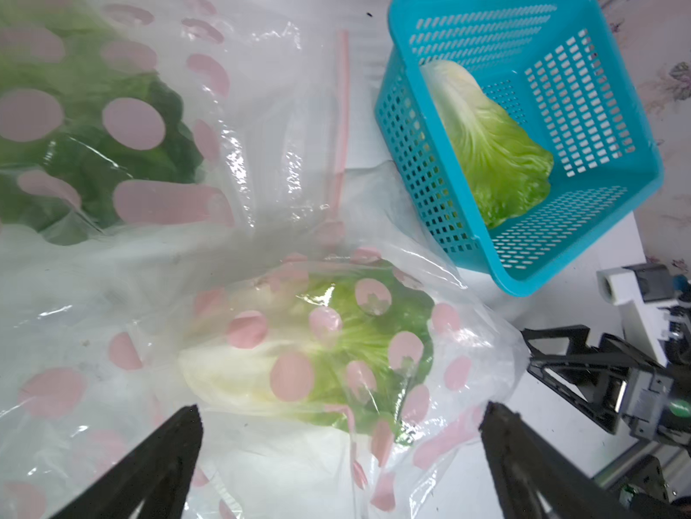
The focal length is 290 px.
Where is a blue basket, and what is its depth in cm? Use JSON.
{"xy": [537, 51], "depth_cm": 42.6}
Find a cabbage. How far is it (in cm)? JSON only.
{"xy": [505, 164], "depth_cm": 27.9}
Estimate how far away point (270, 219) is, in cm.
27.7
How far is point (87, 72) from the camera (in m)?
0.149
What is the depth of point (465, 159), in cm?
28.5
